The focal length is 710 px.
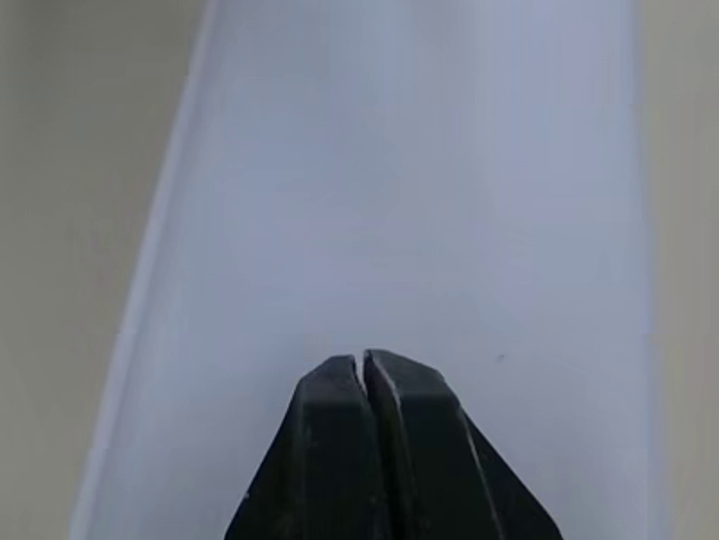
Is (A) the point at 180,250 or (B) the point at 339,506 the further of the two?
(A) the point at 180,250

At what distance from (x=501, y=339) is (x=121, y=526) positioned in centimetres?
6.4

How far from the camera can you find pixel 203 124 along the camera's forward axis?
5.31 inches

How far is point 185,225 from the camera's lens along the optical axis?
0.407 ft

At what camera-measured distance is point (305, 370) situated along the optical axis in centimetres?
10.3

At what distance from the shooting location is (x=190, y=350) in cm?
11.1

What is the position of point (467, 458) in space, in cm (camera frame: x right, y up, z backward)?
(1.0, -1.8, -6.8)

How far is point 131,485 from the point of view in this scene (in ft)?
0.329

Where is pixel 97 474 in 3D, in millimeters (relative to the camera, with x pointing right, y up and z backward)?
(-39, -31, -102)

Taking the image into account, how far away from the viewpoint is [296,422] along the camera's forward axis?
7.4 centimetres

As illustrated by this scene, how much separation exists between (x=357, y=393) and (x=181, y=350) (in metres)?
0.043

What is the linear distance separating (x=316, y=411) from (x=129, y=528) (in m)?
0.042

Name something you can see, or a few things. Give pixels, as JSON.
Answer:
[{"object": "white lid", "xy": [411, 144]}]

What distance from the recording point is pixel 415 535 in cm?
6.1

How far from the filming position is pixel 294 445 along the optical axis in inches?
2.78

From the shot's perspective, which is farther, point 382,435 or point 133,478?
point 133,478
